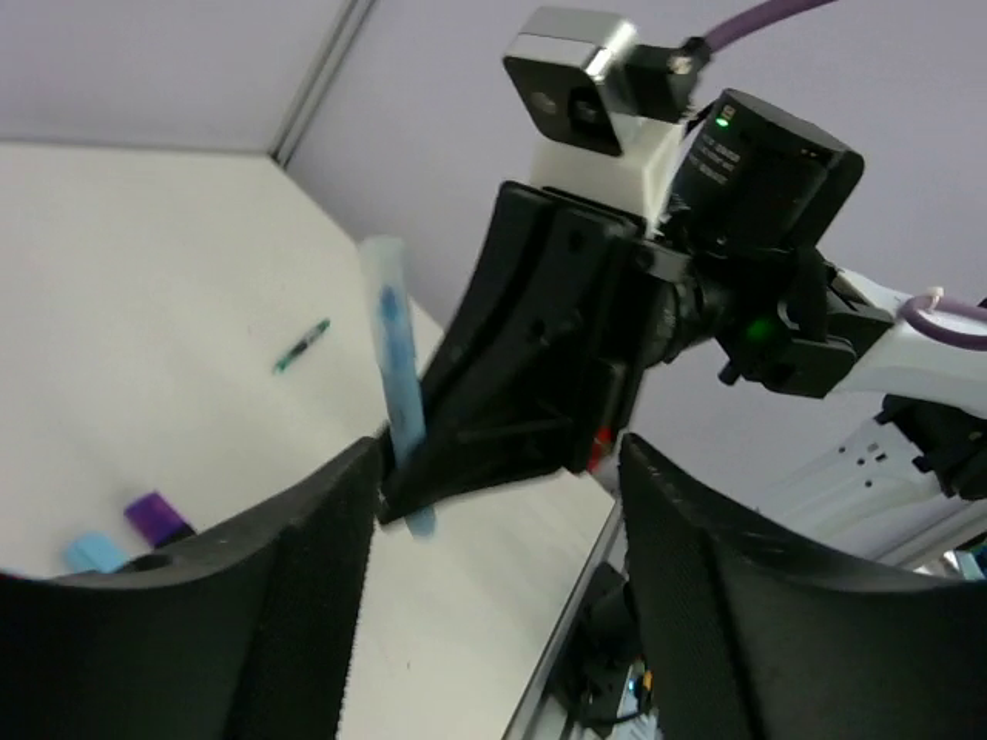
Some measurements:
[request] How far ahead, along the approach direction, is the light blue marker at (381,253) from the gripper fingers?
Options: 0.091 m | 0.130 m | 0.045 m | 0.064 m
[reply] 0.045 m
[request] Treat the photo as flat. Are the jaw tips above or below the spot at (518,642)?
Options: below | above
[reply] above
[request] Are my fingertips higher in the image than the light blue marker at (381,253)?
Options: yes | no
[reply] no
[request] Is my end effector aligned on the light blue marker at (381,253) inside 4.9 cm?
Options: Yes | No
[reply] Yes
